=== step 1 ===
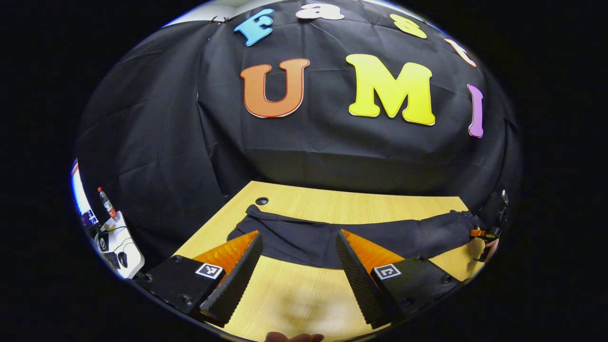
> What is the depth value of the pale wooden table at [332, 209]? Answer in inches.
20.1 inches
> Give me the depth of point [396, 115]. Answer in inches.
16.6 inches
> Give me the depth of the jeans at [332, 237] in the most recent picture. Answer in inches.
14.9 inches
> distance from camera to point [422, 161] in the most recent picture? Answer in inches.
18.3 inches
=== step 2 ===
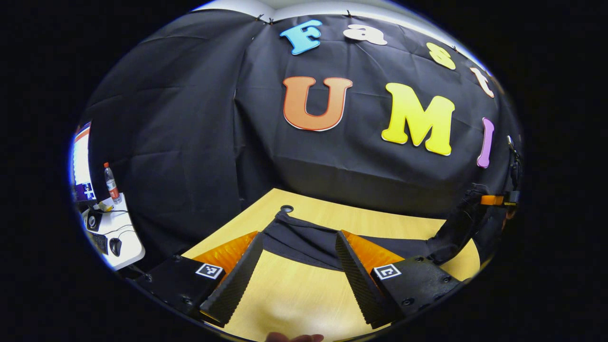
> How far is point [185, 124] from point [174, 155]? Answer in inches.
6.6 inches
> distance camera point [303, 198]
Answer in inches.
26.2 inches
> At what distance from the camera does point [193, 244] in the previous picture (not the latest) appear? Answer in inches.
12.4 inches
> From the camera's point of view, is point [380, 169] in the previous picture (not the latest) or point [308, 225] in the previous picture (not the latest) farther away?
point [380, 169] in the previous picture (not the latest)
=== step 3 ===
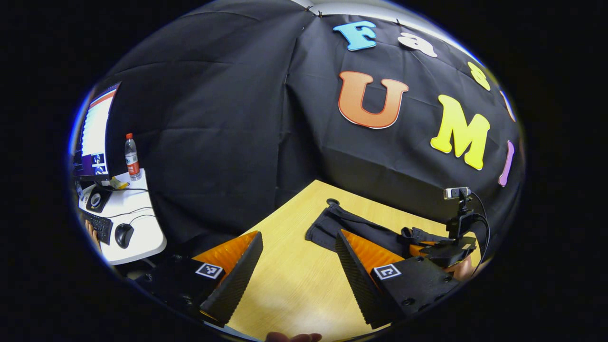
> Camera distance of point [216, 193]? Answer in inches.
25.9 inches
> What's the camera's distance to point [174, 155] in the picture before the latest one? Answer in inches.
20.1 inches
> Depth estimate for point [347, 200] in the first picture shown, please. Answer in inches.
21.9 inches
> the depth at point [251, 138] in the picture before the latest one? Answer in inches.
28.5 inches
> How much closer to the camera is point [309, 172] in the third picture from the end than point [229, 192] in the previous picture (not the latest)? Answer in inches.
5.8 inches
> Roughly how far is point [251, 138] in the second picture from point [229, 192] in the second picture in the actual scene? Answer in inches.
13.9 inches
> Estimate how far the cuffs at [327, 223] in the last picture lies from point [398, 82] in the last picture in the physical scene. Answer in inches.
27.2 inches
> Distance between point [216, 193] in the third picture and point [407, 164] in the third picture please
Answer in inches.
34.7 inches
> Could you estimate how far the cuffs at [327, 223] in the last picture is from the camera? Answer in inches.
16.4 inches
